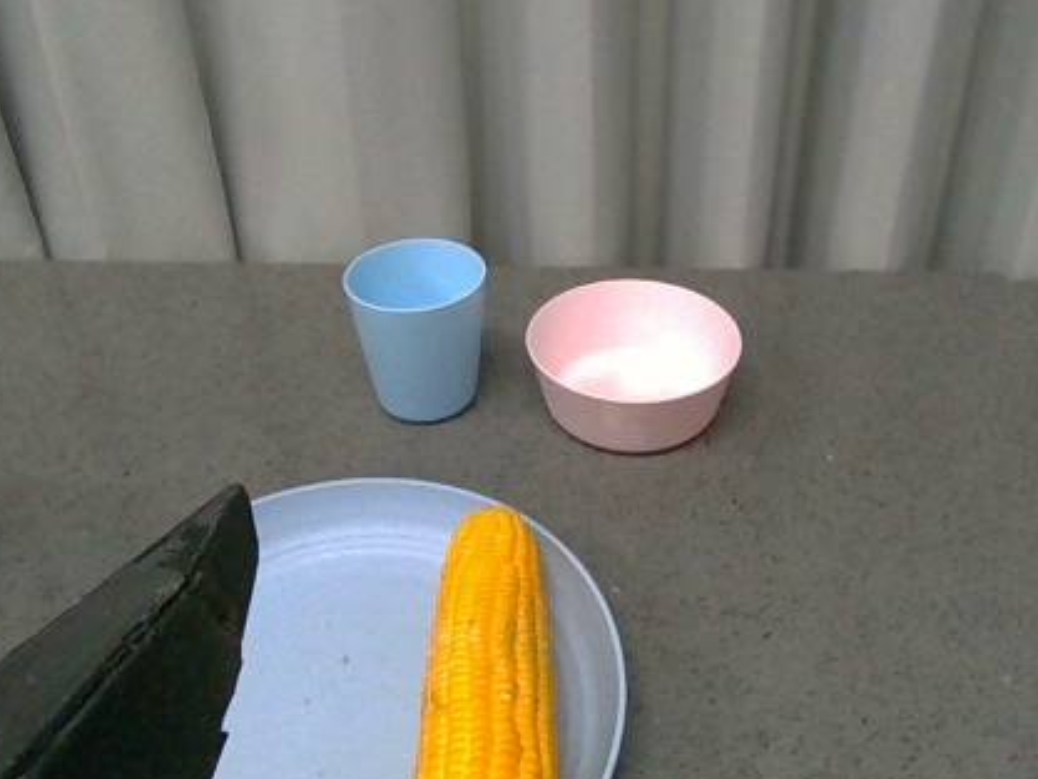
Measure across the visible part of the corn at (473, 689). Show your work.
Real span ≈ 4.6 cm
Edge pixels: (424, 689), (553, 689)
Span in pixels = 553 - 424 = 129 px
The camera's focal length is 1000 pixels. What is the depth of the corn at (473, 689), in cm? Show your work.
Distance = focal length * real span / span in pixels = 1000 * 4.6 / 129 = 35.7 cm
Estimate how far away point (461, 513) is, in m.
0.454
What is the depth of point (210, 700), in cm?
8.8
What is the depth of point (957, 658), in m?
0.415
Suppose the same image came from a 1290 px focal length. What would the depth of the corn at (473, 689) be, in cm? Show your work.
Distance = focal length * real span / span in pixels = 1290 * 4.6 / 129 = 46.0 cm
